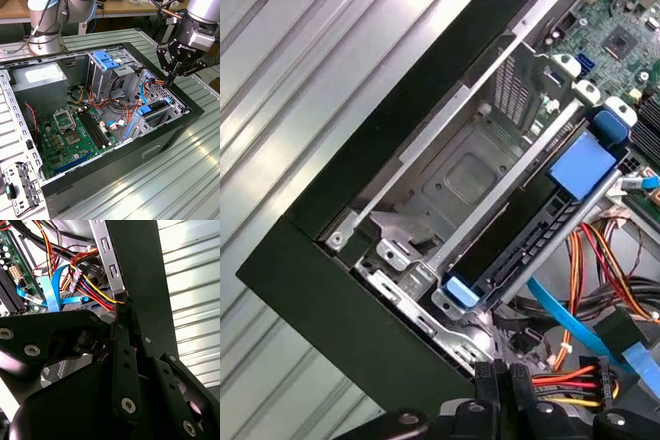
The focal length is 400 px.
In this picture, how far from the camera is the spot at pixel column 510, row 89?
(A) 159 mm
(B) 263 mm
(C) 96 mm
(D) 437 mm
B
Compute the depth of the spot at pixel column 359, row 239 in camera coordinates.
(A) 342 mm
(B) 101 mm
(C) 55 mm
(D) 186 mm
D
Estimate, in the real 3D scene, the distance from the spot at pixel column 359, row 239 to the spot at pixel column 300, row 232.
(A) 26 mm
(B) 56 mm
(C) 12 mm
A
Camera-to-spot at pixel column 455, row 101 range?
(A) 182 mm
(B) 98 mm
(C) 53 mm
A
